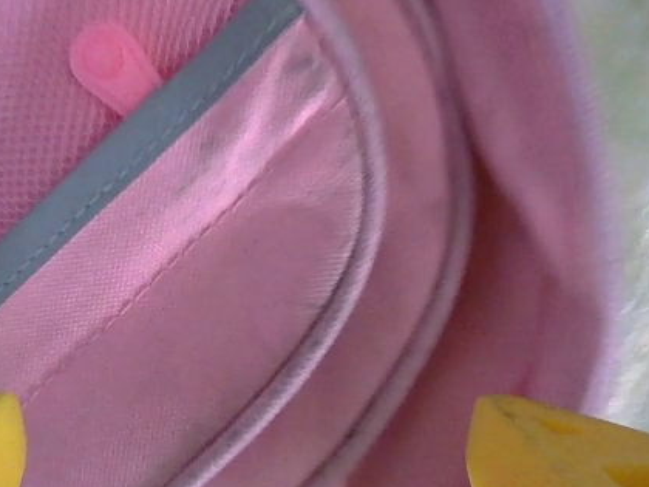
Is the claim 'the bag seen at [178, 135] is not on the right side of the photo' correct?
yes

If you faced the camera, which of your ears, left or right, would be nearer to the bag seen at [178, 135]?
right

